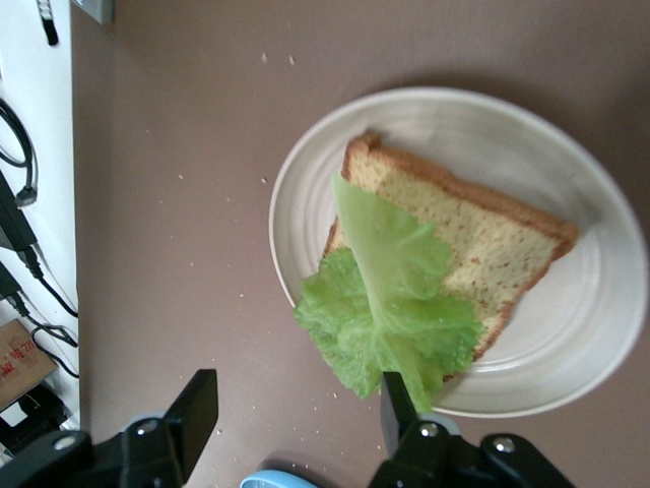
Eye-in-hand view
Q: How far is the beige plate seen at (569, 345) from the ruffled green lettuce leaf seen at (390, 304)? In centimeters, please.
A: 9.6 centimeters
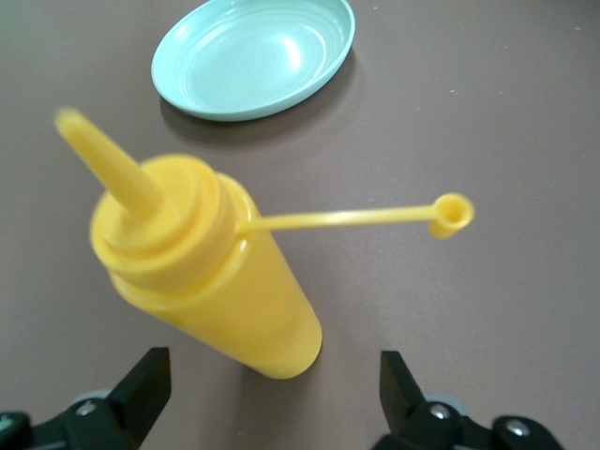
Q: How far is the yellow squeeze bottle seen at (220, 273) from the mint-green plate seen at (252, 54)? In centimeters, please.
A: 32.8 centimeters
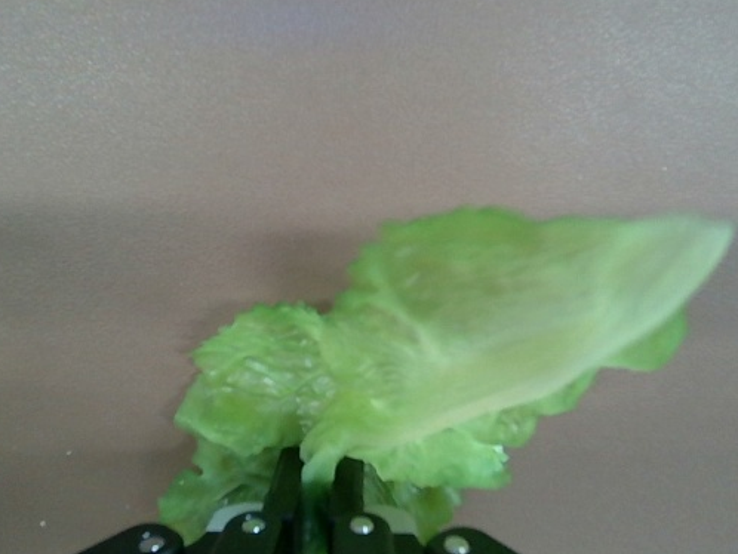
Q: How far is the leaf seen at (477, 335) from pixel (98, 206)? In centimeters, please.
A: 10.0 centimeters
